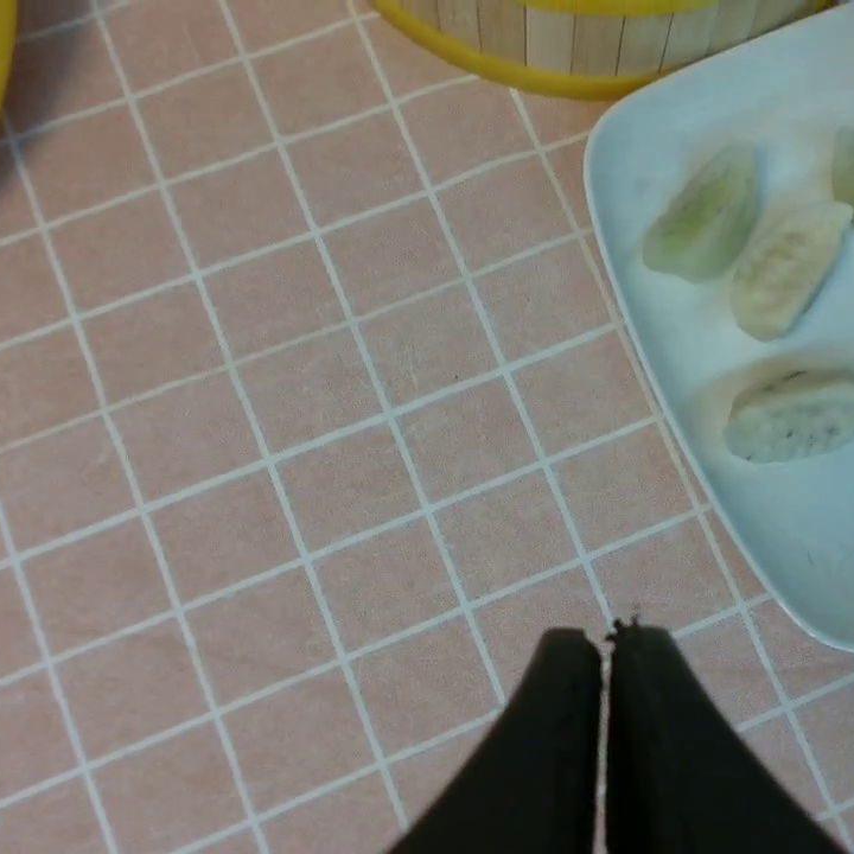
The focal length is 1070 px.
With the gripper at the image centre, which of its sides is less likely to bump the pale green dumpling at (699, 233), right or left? left
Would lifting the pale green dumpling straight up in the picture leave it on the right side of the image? yes
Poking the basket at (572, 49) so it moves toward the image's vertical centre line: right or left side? right
